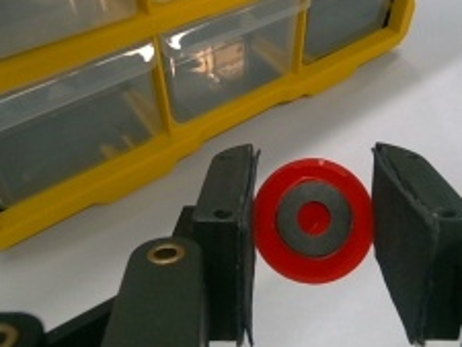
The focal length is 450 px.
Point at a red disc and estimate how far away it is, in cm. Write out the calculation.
Pixel: (311, 270)
Endpoints: (313, 159), (313, 282)
Span in the image = 282 - 159 = 123 px
Real span: about 2.5 cm
Depth = focal length * real span / span in the image = 450 * 2.5 / 123 = 9.1 cm
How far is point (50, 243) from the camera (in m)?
0.28
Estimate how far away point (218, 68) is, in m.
0.32
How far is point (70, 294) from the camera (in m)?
0.26
